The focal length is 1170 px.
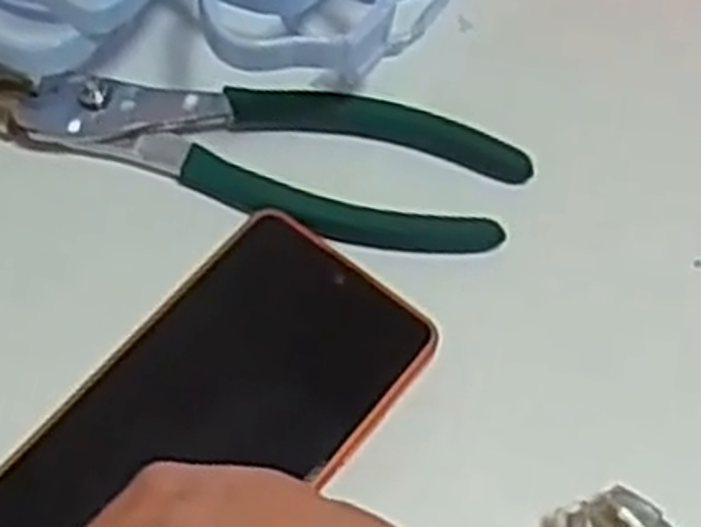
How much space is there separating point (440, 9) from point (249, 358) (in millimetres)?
172

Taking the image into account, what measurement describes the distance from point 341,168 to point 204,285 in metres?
0.065

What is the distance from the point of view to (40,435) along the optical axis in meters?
0.360

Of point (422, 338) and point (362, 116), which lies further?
point (362, 116)

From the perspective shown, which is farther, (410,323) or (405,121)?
(405,121)

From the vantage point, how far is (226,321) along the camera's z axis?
37.7 centimetres

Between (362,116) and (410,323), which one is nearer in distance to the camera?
(410,323)

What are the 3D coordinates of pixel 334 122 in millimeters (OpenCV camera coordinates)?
(-6, -51, 427)

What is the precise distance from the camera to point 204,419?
0.358 metres

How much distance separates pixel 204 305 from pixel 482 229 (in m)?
0.100

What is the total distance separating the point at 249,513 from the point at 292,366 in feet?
0.558

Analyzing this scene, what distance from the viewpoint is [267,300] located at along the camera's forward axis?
15.04 inches

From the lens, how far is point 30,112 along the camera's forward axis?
429mm

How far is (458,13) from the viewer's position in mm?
463

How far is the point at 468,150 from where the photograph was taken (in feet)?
1.379

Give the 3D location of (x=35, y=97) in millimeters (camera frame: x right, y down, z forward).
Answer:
(-115, -60, 427)

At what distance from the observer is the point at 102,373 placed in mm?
370

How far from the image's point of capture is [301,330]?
0.377 meters

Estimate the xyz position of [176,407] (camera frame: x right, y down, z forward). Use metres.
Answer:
(-0.053, 0.044, 0.360)

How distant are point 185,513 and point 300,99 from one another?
0.253 m
